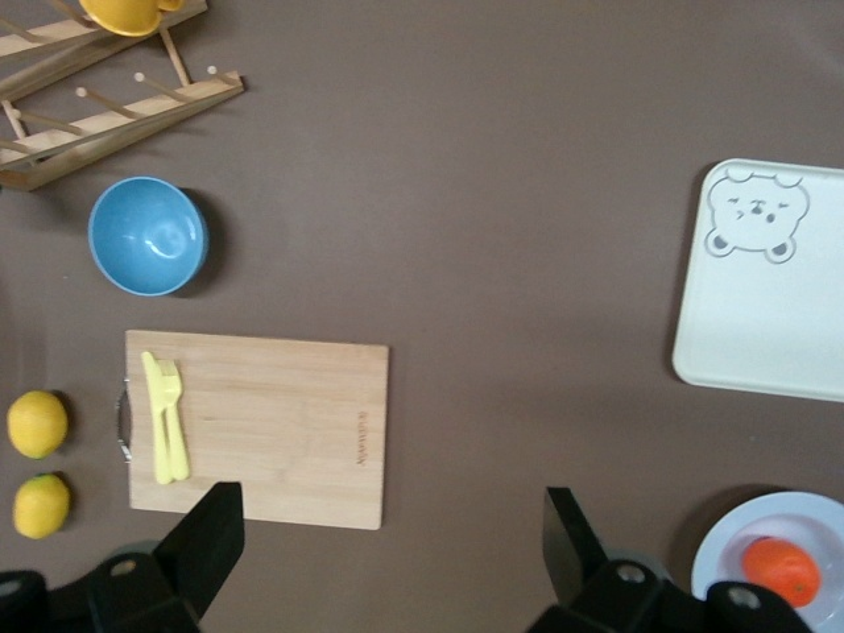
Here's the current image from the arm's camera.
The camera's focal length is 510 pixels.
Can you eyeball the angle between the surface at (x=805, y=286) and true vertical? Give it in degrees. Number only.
90
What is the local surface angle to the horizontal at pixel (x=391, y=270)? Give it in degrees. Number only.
0
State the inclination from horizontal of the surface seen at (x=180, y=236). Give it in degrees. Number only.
10
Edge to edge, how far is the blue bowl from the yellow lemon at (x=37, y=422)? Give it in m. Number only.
0.179
